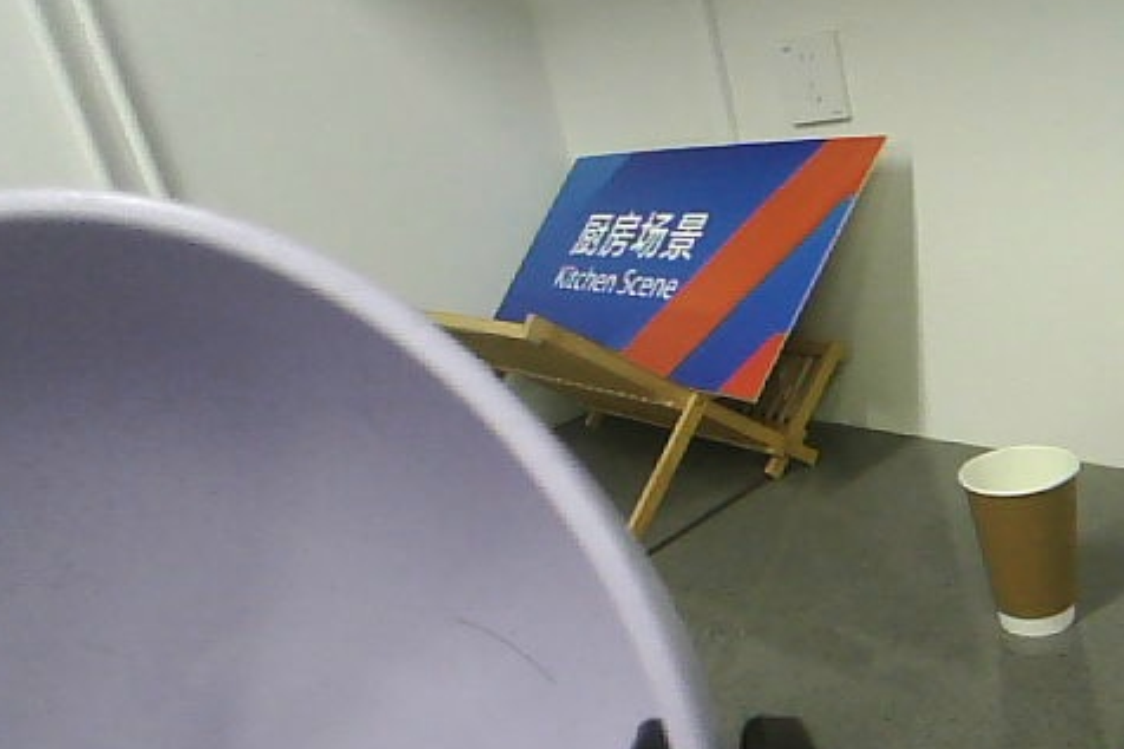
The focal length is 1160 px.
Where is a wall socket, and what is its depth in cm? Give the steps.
Pixel: (813, 88)
Edge pixels: (804, 37), (819, 120)
Apparent span = sqrt((819 - 804)^2 + (120 - 37)^2) = 84 px
Actual span: about 8.5 cm
Distance from the camera = focal length * actual span / apparent span = 1160 * 8.5 / 84 = 117.4 cm
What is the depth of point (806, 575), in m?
1.101
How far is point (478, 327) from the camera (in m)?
1.169
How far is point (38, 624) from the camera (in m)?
0.162
